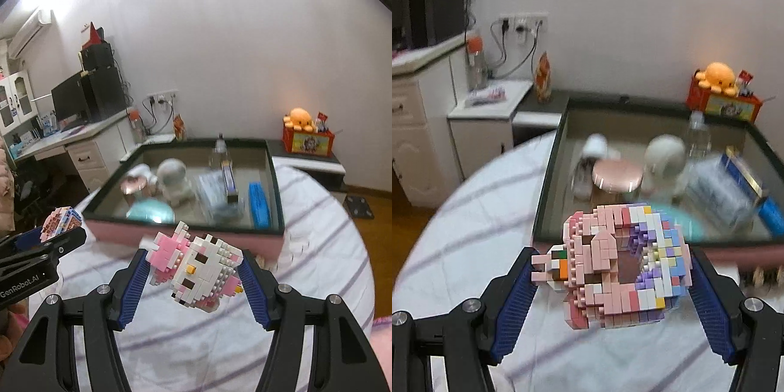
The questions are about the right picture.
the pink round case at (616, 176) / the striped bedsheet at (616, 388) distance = 0.174 m
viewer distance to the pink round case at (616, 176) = 0.238 m
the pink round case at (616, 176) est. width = 0.045 m
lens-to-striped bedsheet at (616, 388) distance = 0.148 m
